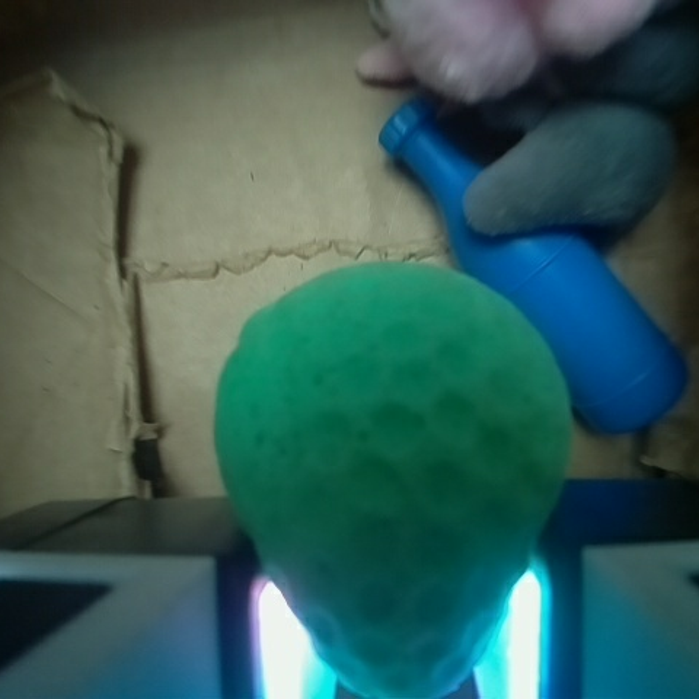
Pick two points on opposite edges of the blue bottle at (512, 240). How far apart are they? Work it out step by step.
Physical span ≈ 11.1 cm
Opposite edges: (402, 106), (657, 418)
Apparent span = √((657 − 402)² + (418 − 106)²) = 403 px
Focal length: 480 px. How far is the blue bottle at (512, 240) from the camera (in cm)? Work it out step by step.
Distance from the camera = focal length × physical span ÷ apparent span = 480 × 11.1 ÷ 403 = 13.2 cm
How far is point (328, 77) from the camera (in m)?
0.149
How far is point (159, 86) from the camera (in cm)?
14.4
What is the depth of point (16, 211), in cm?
14.3
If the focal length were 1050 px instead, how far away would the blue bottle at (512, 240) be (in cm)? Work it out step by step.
Distance from the camera = focal length × physical span ÷ apparent span = 1050 × 11.1 ÷ 403 = 28.9 cm
